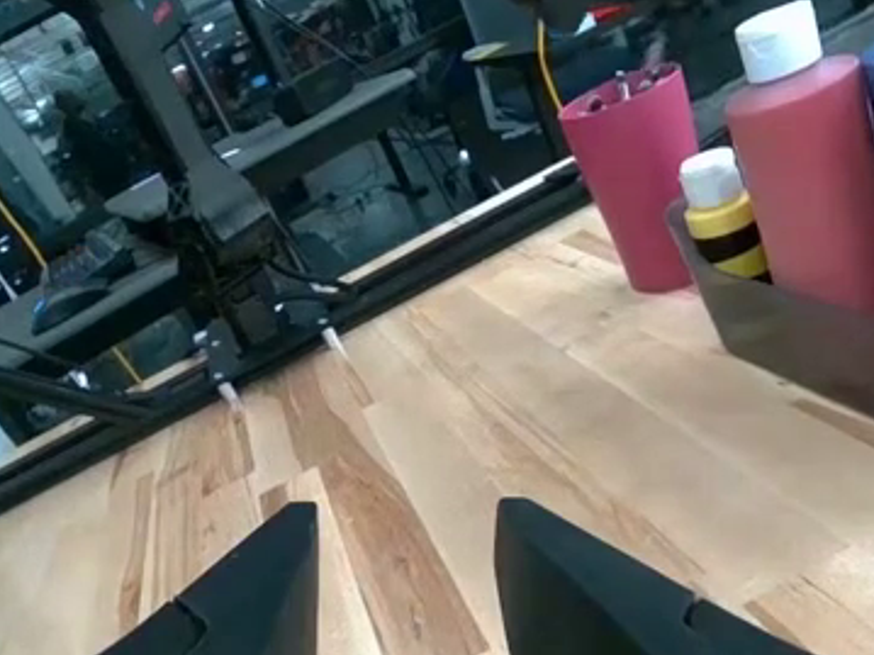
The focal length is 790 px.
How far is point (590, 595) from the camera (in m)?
0.075
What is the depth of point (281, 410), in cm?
66.1
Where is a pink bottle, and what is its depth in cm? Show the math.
Position in the image: (802, 132)
Opposite edges: (777, 7), (836, 303)
Span in pixels = sqrt((836 - 777)^2 + (303 - 7)^2) = 302 px
Physical span ≈ 12.4 cm
Distance = focal length * physical span / span in pixels = 790 * 12.4 / 302 = 32.4 cm
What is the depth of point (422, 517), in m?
0.433
